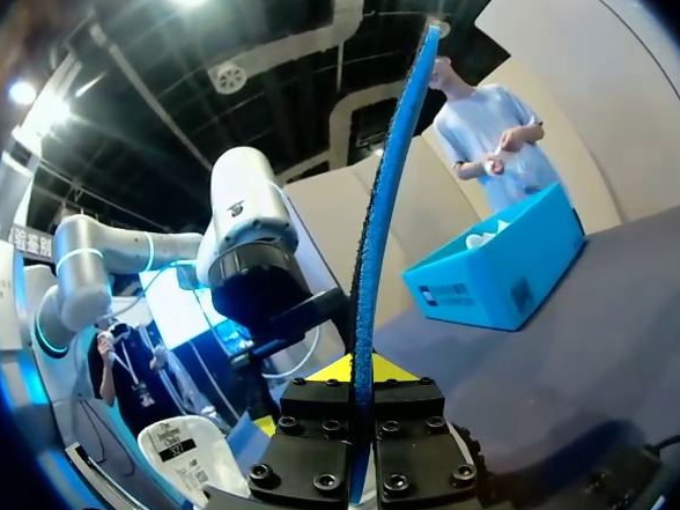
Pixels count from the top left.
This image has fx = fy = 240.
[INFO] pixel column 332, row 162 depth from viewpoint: 4.9m.
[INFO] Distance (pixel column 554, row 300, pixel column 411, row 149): 2.3m.
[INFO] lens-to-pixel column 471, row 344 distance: 0.3m.
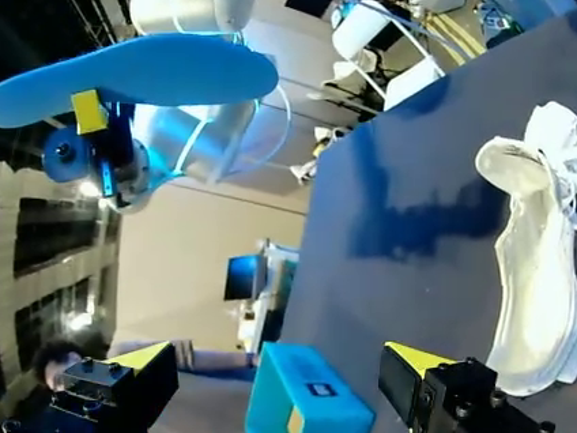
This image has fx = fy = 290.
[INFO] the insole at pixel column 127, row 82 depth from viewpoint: 0.2m.
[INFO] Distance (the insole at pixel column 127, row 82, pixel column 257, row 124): 2.1m.
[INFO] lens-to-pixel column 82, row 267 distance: 4.6m.
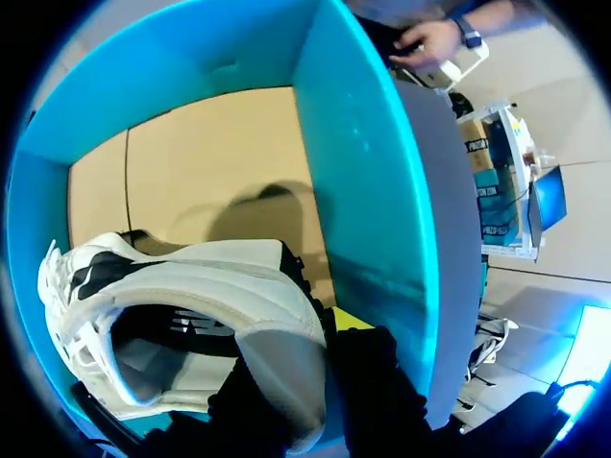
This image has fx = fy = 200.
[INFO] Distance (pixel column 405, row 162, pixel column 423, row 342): 0.1m.
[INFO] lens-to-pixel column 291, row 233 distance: 0.2m.
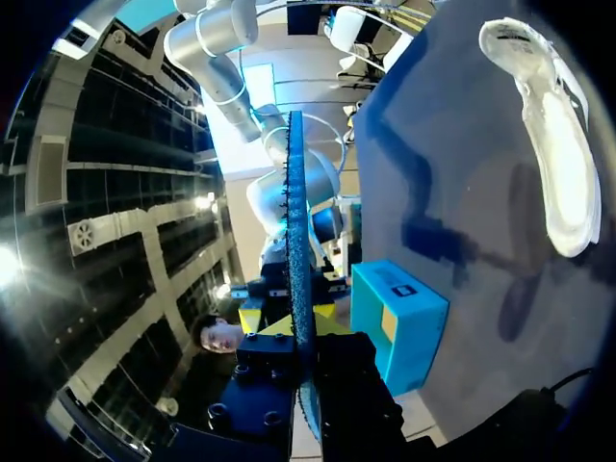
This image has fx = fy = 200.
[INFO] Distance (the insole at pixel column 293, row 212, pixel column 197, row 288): 5.5m.
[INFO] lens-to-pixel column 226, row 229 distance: 5.9m.
